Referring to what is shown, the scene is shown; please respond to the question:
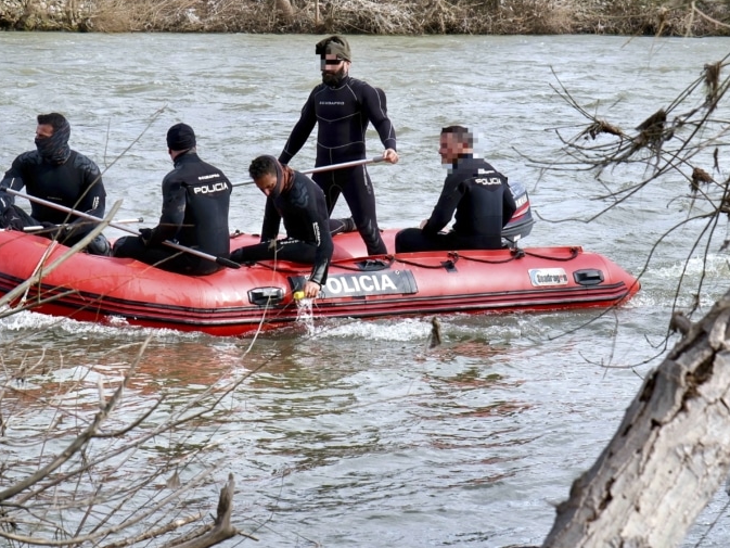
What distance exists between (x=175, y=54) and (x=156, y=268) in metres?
28.4

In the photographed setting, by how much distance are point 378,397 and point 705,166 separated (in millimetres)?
12240

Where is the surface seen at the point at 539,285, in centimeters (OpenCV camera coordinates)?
(117, 8, 1821)

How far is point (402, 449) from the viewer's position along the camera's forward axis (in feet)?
43.8

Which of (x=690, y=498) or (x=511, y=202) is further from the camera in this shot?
(x=511, y=202)

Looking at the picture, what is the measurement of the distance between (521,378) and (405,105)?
66.0ft

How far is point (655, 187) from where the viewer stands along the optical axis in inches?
1105

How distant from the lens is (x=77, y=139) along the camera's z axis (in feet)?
98.2

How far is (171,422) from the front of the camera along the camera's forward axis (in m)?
6.13

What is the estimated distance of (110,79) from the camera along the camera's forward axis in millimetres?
38852

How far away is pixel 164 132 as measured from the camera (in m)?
32.1

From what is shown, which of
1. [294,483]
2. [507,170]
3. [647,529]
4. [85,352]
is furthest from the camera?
[507,170]

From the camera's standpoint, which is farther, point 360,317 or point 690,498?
point 360,317

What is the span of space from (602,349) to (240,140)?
46.2ft

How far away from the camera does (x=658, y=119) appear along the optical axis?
615cm

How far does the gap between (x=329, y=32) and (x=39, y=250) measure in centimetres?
3748

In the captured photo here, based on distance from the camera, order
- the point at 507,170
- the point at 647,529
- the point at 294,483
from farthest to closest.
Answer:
1. the point at 507,170
2. the point at 294,483
3. the point at 647,529

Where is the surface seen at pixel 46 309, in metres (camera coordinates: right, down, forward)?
(-1.90, 0.21, 16.32)

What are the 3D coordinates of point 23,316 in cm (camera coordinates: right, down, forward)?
(-215, 27, 1722)

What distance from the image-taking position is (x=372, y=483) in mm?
12445

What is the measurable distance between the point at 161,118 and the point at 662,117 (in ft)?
88.9

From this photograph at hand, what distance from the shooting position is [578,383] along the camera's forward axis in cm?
1579

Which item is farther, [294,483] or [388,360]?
[388,360]
